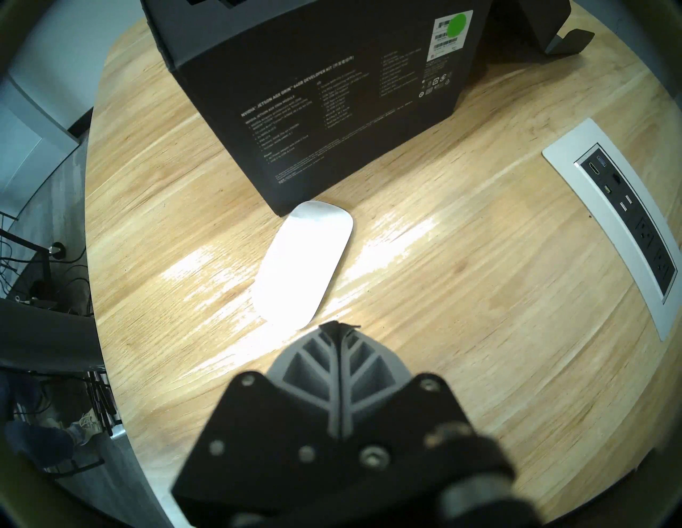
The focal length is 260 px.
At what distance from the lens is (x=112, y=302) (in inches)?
9.15

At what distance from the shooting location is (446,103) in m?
0.228

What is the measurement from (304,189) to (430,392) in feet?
0.611

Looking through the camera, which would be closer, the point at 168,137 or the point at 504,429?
the point at 504,429

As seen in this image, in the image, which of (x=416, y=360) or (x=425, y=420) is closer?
(x=425, y=420)

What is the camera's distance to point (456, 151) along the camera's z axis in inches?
9.54

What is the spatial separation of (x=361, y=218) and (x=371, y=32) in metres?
0.138

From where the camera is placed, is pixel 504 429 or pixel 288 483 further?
pixel 504 429

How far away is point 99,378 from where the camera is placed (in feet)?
1.904

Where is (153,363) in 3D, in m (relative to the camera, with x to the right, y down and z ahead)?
(-0.167, 0.096, 0.212)

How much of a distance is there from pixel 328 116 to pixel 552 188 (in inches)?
8.82

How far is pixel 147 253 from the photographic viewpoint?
243 millimetres

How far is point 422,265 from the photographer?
0.215 m

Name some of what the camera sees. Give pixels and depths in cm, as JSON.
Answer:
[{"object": "white barcode label", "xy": [450, 31], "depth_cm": 14.9}]

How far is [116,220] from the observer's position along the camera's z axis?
0.260 metres

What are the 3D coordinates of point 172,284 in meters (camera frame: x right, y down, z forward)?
(-0.155, 0.025, 0.231)

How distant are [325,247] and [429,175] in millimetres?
121

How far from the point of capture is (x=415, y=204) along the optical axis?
9.08 inches
